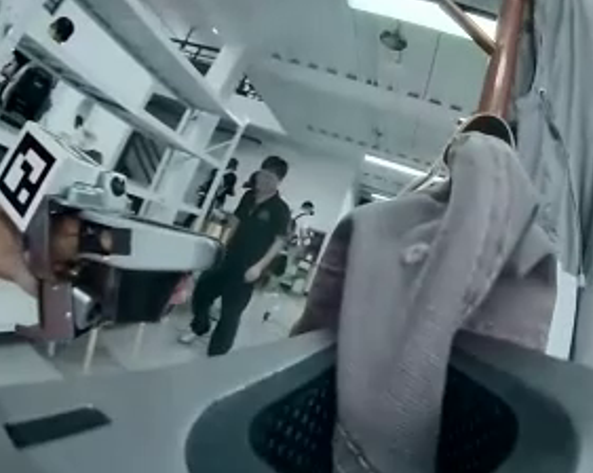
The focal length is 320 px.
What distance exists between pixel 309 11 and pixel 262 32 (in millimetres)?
779

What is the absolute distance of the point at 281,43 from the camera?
290.4cm

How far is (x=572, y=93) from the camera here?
0.233 meters

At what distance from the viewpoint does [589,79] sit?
0.231 meters

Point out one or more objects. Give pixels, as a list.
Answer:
- grey cloth (427, 267)

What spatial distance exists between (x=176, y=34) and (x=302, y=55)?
1802 millimetres

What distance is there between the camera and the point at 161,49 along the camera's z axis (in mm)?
1700

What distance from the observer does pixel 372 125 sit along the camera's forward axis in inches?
144.83

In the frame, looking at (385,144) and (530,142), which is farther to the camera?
(385,144)

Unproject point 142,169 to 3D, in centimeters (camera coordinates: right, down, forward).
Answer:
(-207.3, -79.2, 424.5)

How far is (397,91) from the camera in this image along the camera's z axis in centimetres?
288.5

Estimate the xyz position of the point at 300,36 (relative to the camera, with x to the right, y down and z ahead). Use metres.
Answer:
(-0.053, -1.840, 2.657)

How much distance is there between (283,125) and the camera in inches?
178.03

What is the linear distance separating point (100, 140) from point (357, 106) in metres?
3.226

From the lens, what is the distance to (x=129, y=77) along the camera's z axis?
377.1cm

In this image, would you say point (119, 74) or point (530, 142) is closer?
point (530, 142)

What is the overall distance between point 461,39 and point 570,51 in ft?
6.808
